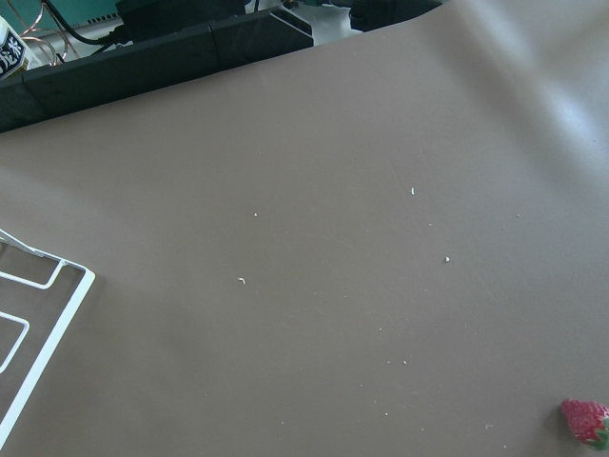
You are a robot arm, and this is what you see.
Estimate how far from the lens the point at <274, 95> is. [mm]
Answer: Close to 458 millimetres.
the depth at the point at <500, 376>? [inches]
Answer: Estimated at 13.5 inches.
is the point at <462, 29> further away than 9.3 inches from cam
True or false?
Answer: True.
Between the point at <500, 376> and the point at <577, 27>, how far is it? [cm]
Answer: About 40.0 centimetres, straight-line.
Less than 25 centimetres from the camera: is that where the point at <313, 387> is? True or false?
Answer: False.
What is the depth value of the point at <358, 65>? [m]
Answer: Somewhere near 0.473 metres.
